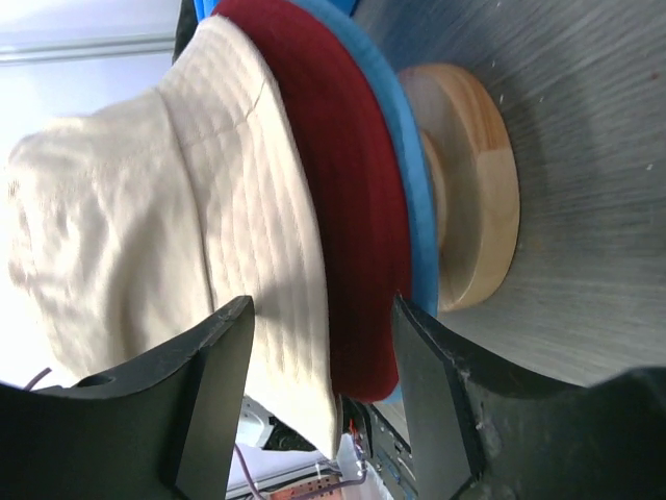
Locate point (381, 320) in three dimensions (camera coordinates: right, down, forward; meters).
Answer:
(0.020, 0.025, 0.155)

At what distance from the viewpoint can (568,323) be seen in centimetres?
18.2

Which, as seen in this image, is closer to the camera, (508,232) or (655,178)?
(655,178)

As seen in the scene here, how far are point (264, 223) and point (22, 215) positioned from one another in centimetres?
10.3

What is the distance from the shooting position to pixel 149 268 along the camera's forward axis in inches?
6.47

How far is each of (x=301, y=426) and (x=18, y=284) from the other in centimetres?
13.1

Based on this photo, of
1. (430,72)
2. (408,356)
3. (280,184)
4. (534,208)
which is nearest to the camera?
(408,356)

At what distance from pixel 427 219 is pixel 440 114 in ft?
0.330

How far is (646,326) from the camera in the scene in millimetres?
146

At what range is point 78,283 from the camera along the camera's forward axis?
0.164 m

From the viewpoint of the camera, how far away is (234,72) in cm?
15.1

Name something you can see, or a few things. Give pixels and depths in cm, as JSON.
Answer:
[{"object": "light blue hat", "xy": [412, 197], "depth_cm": 13.8}, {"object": "wooden stand", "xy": [474, 197], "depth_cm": 20.1}, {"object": "dark red hat", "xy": [359, 209], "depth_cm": 14.5}]

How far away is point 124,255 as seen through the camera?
160mm

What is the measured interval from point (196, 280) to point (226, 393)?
66mm

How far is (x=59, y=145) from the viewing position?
169 mm

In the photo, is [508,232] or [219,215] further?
[508,232]

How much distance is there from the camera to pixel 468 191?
20.4 centimetres

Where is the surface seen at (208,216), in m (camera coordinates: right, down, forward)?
(-0.046, -0.015, 0.158)
